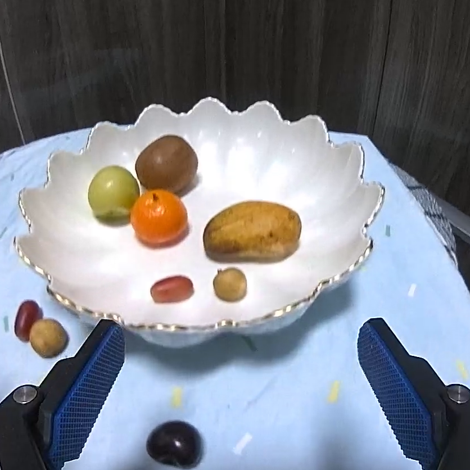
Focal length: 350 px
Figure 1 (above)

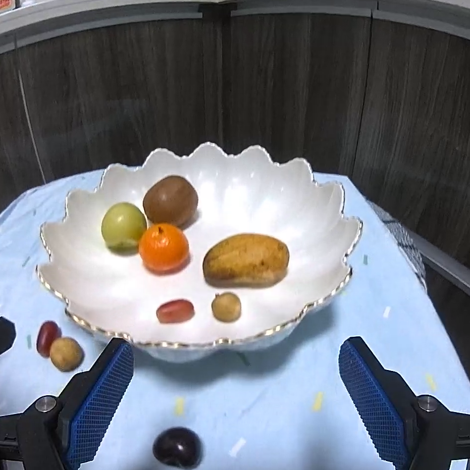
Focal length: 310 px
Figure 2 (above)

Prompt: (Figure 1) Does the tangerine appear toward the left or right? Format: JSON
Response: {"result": "left"}

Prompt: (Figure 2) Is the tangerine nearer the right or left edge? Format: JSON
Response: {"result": "left"}

